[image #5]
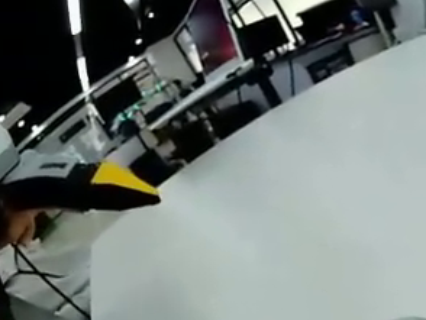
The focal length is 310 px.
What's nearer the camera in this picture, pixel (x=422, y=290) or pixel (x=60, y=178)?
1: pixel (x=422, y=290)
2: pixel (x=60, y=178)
1

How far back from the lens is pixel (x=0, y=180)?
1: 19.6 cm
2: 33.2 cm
1

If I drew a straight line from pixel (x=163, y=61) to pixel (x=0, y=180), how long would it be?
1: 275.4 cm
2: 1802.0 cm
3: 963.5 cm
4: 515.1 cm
4

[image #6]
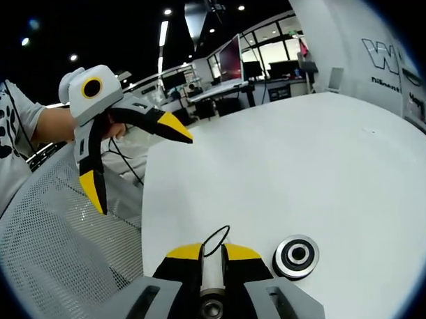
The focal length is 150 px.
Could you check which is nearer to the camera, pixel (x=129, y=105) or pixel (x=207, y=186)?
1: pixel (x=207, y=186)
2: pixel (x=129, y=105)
2

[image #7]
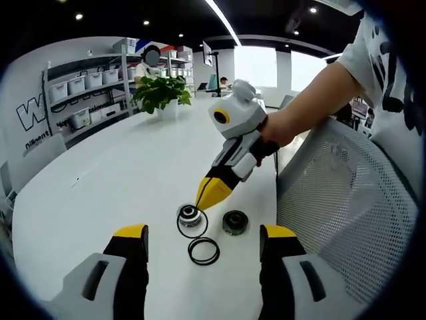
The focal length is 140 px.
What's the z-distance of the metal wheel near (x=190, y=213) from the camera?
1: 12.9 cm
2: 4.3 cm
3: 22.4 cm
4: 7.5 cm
3

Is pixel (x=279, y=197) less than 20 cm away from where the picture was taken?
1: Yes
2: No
2

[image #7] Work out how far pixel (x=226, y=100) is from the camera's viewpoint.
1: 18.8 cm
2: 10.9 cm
1

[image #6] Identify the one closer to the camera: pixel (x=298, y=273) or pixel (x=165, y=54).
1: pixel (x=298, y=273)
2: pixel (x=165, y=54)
1

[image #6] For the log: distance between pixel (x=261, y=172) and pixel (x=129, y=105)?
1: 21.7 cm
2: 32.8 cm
1

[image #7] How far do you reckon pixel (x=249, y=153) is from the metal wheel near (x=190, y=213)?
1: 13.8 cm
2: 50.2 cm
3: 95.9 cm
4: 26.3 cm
1

